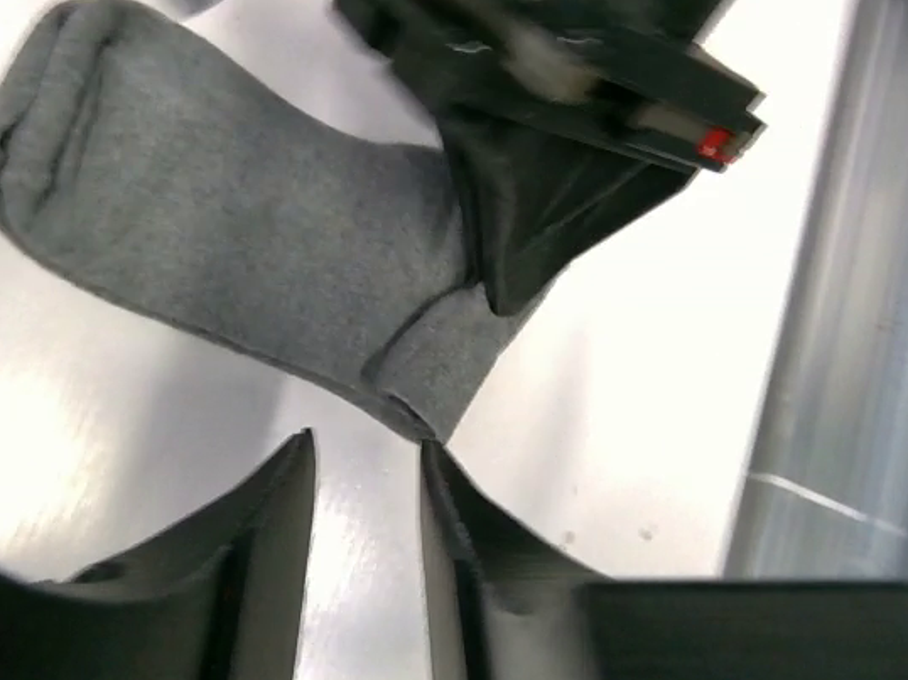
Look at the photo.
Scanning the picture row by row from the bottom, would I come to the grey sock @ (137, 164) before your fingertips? No.
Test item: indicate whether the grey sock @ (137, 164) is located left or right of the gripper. I'm going with left.
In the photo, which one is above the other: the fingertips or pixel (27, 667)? The fingertips appear above pixel (27, 667) in the photo.
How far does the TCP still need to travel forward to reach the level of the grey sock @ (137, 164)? Still 10.2 centimetres.
